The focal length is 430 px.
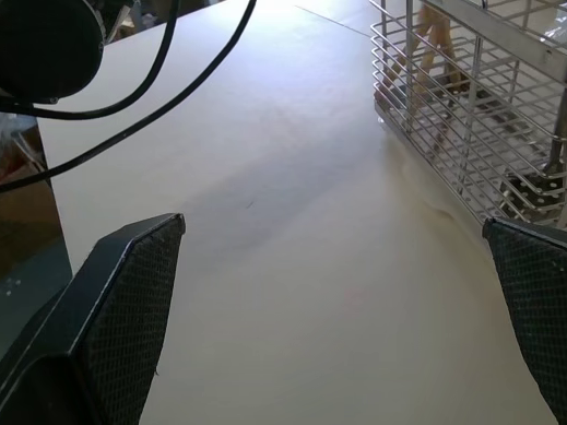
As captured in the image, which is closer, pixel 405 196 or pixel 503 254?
pixel 503 254

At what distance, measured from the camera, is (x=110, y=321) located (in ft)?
0.206

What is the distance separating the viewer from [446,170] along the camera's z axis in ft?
1.052

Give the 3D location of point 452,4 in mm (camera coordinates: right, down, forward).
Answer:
(81, -100, 205)

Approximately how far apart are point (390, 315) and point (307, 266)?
64mm

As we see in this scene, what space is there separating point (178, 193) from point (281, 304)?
5.96 inches

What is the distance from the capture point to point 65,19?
217mm

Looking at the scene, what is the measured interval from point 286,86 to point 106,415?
0.441 metres

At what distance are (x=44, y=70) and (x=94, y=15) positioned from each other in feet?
0.133

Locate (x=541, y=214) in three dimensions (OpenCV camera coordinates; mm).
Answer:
(134, 1, 227)

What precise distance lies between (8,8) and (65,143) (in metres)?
0.275

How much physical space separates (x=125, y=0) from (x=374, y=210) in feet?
0.694

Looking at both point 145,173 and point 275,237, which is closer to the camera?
point 275,237

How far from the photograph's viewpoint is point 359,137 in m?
0.381

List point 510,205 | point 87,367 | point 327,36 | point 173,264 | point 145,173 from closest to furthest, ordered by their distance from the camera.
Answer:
1. point 87,367
2. point 173,264
3. point 510,205
4. point 145,173
5. point 327,36

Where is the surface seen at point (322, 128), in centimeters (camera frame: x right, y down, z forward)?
(3.6, -7.8, 40.1)

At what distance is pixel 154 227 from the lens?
0.275ft

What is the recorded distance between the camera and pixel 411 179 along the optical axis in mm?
330

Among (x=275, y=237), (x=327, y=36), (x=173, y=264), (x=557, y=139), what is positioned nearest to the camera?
(x=173, y=264)

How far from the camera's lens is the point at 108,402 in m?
0.062

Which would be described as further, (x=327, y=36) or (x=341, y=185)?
(x=327, y=36)

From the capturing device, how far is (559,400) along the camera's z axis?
7.6 centimetres

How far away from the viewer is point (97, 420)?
0.200ft
